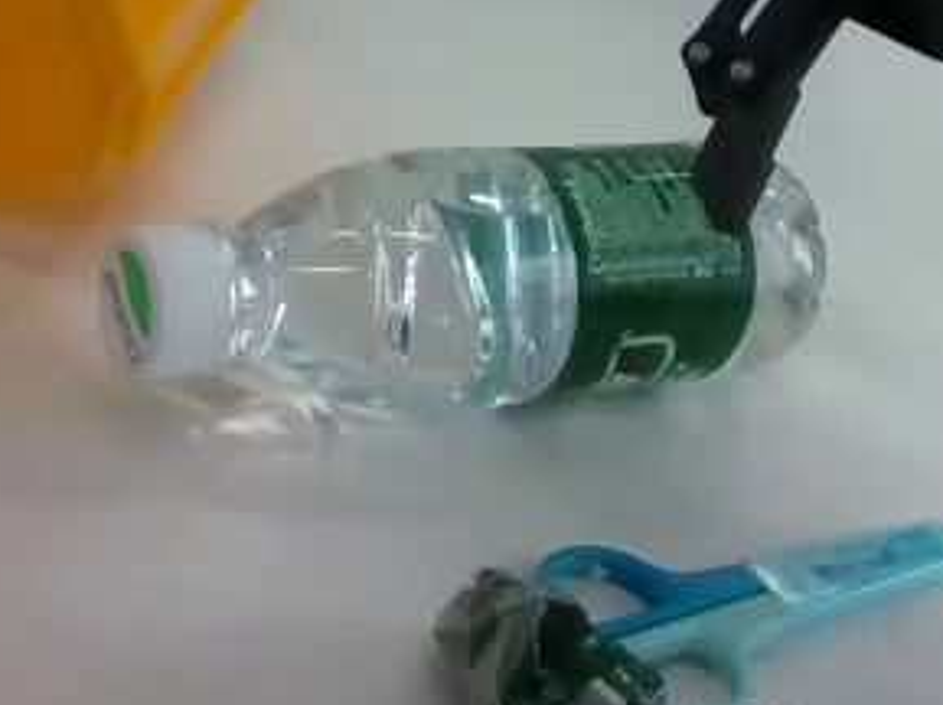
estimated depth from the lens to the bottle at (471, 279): 432 mm
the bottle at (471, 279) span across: 59 mm
